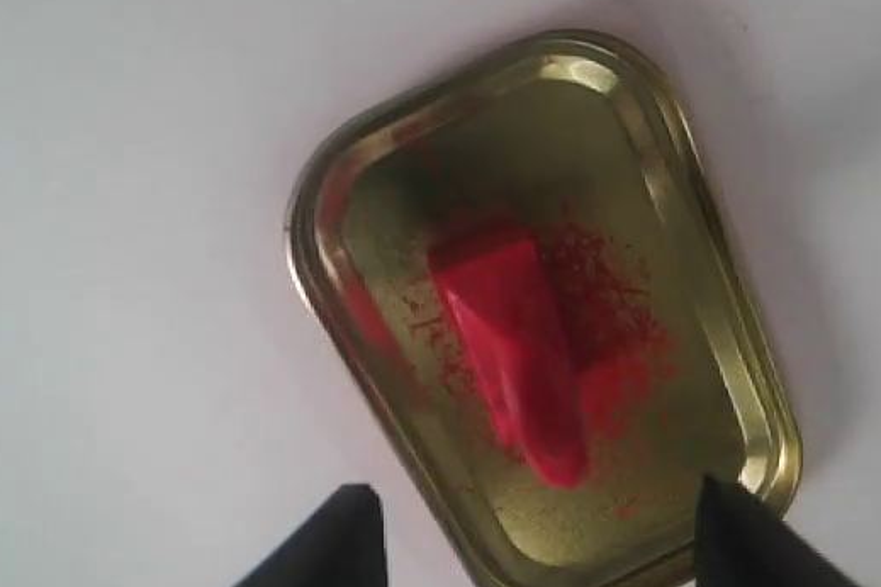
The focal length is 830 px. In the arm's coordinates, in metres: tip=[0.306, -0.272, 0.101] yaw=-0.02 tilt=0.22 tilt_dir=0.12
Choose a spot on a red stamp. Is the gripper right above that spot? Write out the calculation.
Red stamp: pixel (510, 355)
Spot straight below the gripper: (482, 403)
Offset right in the image ~ 0.003 m
Offset up in the image ~ 0.015 m
Image right, in the arm's axes = (cos(yaw), sin(yaw)) = (cos(-0.02), sin(-0.02)) = (1.000, -0.020)
Image up, in the arm's axes = (-sin(yaw), cos(yaw)) = (0.020, 1.000)
Move = offset right * image right + offset up * image up = 0.003 * (1.000, -0.020) + 0.015 * (0.020, 1.000) = (0.003, 0.015) m
Goal = tip + move = (0.306, -0.272) + (0.003, 0.015) = (0.309, -0.257) m
Distance to move = sqrt(0.003**2 + 0.015**2) = 0.015 m
Lined up (within 0.02 m)? 0.015 < 0.02, so yes
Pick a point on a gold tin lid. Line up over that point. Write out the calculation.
Gold tin lid: pixel (700, 273)
Spot straight below the gripper: (482, 403)
Offset right in the image ~ 0.052 m
Offset up in the image ~ 0.019 m
Image right, in the arm's axes = (cos(yaw), sin(yaw)) = (cos(-0.02), sin(-0.02)) = (1.000, -0.020)
Image up, in the arm's axes = (-sin(yaw), cos(yaw)) = (0.020, 1.000)
Move = offset right * image right + offset up * image up = 0.052 * (1.000, -0.020) + 0.019 * (0.020, 1.000) = (0.052, 0.018) m
Goal = tip + move = (0.306, -0.272) + (0.052, 0.018) = (0.358, -0.254) m
Distance to move = sqrt(0.052**2 + 0.018**2) = 0.055 m
Lined up before the move (within 0.02 m)? 0.055 >= 0.02, so no
